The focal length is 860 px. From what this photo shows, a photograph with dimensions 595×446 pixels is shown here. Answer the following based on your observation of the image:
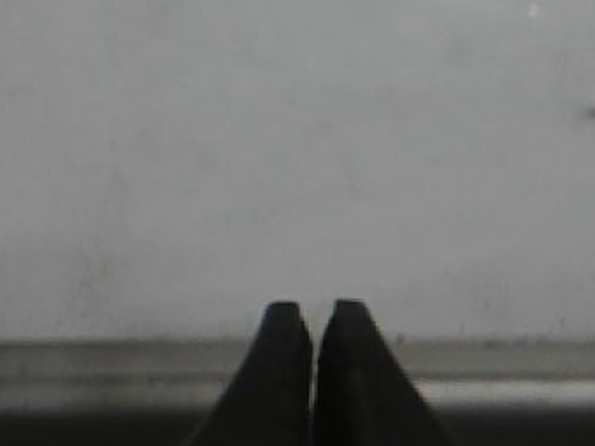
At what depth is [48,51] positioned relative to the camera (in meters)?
0.244

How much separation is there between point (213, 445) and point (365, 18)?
178 millimetres

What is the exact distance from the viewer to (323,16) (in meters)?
0.240

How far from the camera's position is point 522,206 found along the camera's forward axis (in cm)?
22.9

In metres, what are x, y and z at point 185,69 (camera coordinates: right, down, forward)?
(-0.032, -0.043, 0.241)

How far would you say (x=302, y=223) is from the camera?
233 millimetres

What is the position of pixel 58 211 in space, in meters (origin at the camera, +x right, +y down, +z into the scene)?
(-0.065, -0.003, 0.238)

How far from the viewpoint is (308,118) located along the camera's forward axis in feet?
0.776

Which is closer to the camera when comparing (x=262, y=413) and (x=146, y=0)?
(x=262, y=413)

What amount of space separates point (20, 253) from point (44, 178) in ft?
0.069

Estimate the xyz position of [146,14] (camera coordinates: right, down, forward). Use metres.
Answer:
(-0.043, -0.059, 0.244)

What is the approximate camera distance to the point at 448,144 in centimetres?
23.2

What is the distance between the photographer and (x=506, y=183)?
0.753 feet

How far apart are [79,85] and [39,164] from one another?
25 millimetres

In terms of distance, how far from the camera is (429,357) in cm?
22.5

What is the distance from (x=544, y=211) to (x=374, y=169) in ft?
0.151

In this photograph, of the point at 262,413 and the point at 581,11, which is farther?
the point at 581,11

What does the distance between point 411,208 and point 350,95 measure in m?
0.035

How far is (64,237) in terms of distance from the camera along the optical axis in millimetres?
237

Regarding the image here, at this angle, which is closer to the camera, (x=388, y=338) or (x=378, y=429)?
(x=378, y=429)
